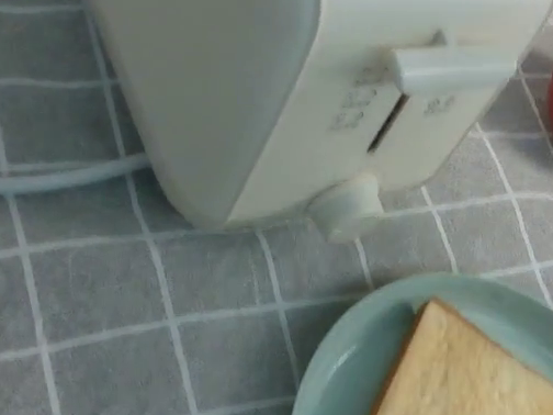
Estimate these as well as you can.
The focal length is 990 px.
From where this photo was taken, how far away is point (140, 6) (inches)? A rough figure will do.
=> 16 in
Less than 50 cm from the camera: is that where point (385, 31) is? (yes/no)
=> Yes
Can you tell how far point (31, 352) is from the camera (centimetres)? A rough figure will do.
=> 39 cm
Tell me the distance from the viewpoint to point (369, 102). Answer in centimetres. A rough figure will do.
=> 36 cm
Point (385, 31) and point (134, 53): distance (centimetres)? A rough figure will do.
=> 12 cm
